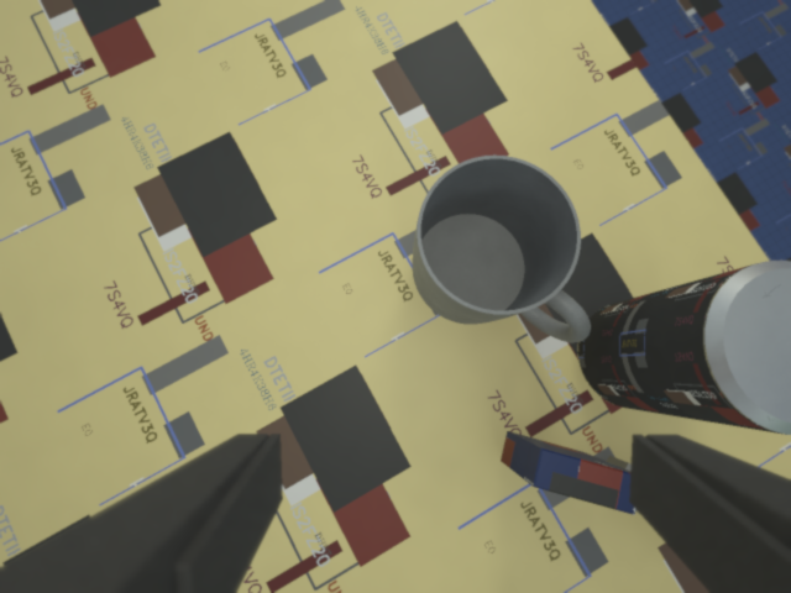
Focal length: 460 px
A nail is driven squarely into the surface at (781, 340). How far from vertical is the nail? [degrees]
0
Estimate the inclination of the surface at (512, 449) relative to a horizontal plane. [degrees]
90
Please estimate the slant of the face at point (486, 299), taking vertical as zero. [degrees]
90
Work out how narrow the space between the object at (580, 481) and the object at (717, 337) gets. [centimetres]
3
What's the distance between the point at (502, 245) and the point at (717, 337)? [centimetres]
14
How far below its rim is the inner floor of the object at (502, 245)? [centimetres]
7
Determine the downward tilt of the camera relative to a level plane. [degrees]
81
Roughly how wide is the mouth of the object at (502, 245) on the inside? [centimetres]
8
